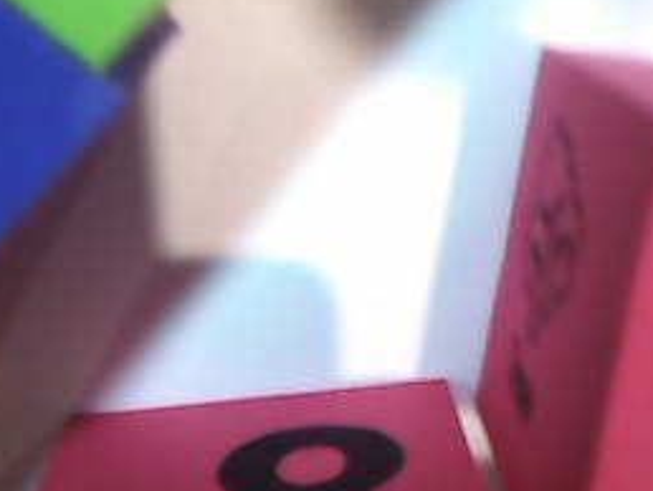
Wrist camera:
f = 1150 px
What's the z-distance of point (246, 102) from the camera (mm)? ~142 mm
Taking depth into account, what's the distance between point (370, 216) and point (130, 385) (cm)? ~3.8 cm
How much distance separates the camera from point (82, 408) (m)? ~0.153 m
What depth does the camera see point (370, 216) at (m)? ~0.147 m
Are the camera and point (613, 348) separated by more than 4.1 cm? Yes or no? yes
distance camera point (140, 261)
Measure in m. ~0.148 m
